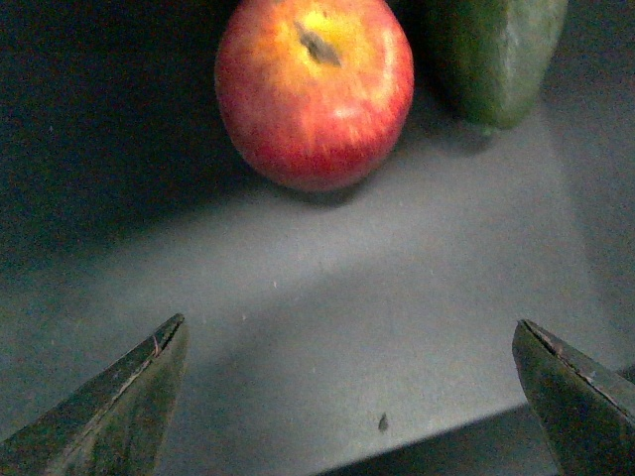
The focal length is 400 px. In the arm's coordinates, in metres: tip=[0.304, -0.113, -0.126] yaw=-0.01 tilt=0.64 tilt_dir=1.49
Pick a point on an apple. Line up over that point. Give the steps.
Apple: at (315, 89)
Where the gripper would land: (321, 310)
Gap right in the image ≈ -0.009 m
Gap up in the image ≈ 0.072 m
Image right, in the arm's axes = (cos(yaw), sin(yaw)) = (cos(-0.01), sin(-0.01)) = (1.000, -0.010)
Image up, in the arm's axes = (-sin(yaw), cos(yaw)) = (0.010, 1.000)
Move = gap right * image right + gap up * image up = -0.009 * (1.000, -0.010) + 0.072 * (0.010, 1.000) = (-0.008, 0.072) m
Target = tip + move = (0.304, -0.113) + (-0.008, 0.072) = (0.296, -0.041) m
Length of the move = sqrt((-0.008)^2 + 0.072^2) = 0.072 m
Already lined up (within 0.02 m)? 0.072 >= 0.02, so no
